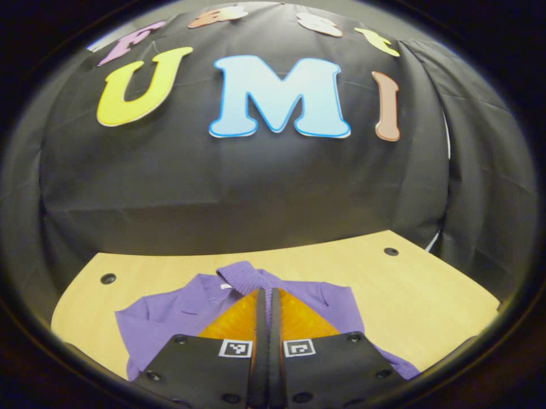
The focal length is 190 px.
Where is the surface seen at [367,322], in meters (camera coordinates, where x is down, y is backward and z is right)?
(0.256, -0.243, 0.186)

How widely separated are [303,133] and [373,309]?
51.5 cm

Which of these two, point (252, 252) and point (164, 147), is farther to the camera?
point (252, 252)

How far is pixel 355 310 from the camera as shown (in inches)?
10.52

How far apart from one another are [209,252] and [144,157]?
38.4cm

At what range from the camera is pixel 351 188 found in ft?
1.796

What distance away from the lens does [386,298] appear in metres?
0.296

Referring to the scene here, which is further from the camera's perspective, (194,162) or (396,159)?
(396,159)

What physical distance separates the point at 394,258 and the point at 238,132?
2.000ft

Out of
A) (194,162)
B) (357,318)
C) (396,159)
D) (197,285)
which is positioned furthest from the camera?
(396,159)

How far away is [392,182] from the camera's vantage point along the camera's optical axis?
571 millimetres

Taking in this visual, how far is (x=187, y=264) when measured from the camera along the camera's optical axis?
461 millimetres

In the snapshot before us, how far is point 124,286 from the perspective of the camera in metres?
0.298

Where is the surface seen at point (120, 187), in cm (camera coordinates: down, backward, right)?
(-6.3, -41.0, -46.2)

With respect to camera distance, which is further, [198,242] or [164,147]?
[198,242]

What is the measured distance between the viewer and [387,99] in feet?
1.458

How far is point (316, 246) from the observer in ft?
1.867

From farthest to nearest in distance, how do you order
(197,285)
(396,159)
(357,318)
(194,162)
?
(396,159) > (194,162) > (197,285) > (357,318)

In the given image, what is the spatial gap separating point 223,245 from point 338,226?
15.22 inches

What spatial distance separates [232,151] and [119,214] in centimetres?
43.3

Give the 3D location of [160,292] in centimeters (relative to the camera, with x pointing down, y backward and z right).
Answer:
(23.6, -32.3, -26.6)

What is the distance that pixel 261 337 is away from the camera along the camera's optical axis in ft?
0.224

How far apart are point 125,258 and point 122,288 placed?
0.174 meters
